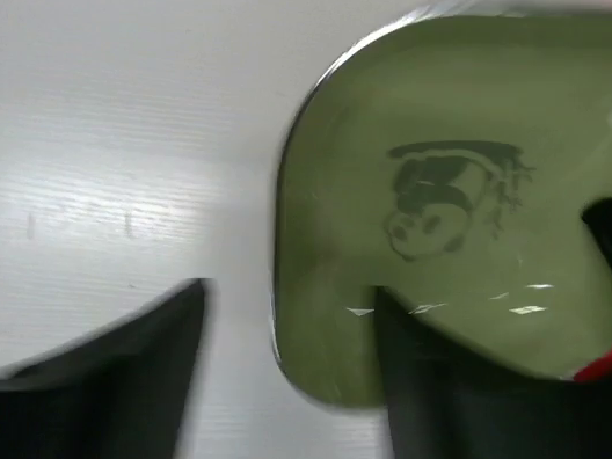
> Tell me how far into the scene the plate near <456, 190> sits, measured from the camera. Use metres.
About 0.166 metres
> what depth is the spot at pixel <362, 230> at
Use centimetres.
About 16.3 centimetres
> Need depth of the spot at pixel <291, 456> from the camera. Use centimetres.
About 34.6 centimetres
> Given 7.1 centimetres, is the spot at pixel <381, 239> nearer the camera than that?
No
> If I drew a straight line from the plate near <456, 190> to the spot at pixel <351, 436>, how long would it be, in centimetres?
About 25.7 centimetres
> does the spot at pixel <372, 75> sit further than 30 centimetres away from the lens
No
